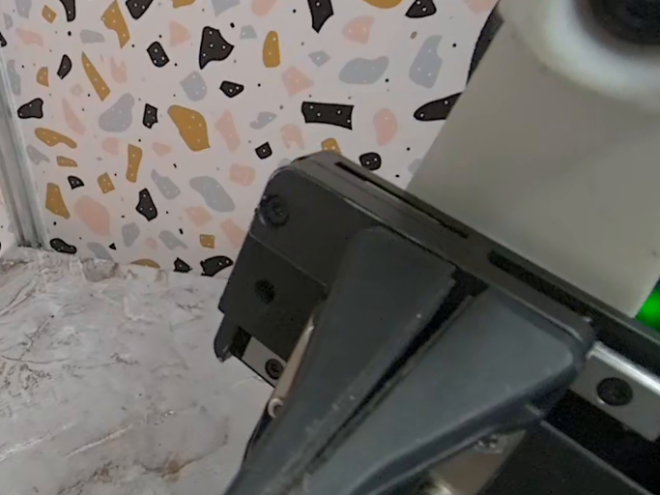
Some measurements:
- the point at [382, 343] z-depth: 13.1cm
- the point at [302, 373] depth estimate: 12.3cm
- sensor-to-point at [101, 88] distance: 77.4cm
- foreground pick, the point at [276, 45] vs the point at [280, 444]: the point at [280, 444]
